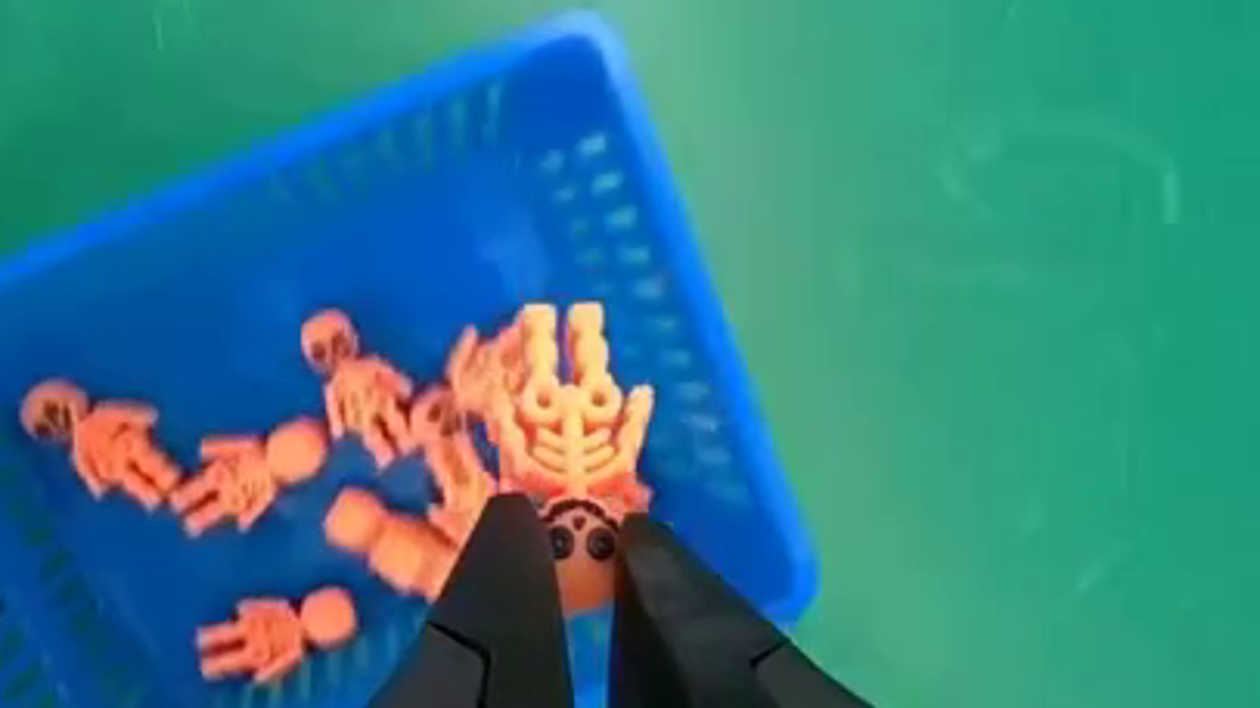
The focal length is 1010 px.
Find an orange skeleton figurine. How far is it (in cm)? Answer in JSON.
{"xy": [367, 386], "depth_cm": 21.1}
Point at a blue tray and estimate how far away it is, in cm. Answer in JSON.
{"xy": [463, 200], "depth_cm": 21.5}
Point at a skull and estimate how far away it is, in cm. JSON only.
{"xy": [327, 333], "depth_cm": 21.1}
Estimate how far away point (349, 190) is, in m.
0.200
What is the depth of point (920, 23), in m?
0.222
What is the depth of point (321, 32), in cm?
21.0
